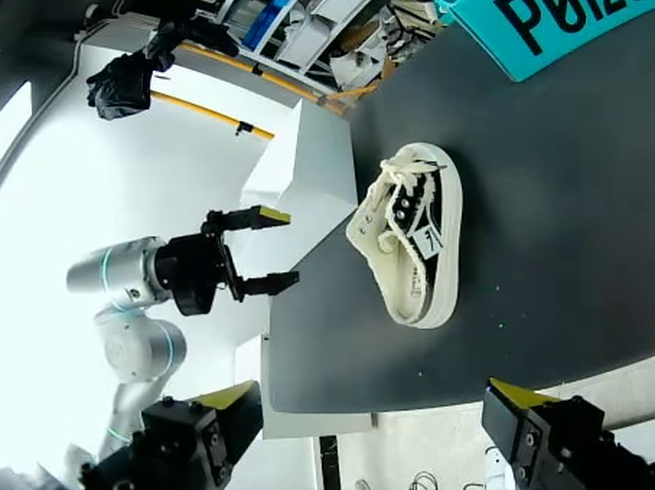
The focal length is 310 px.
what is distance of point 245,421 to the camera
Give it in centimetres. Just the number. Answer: 9.4
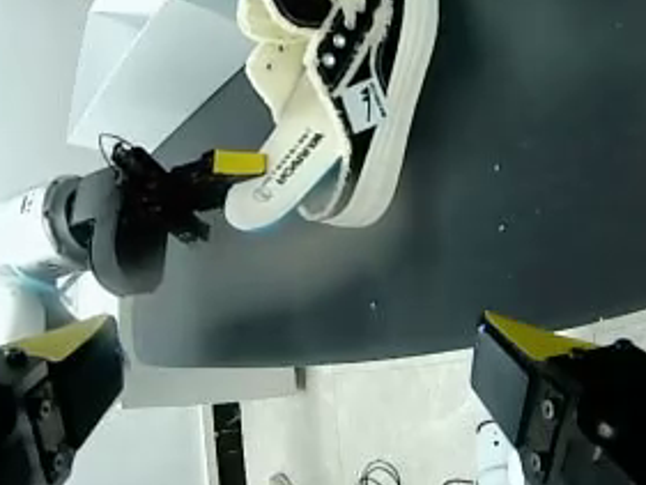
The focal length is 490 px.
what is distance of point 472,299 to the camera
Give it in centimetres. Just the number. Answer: 32.2
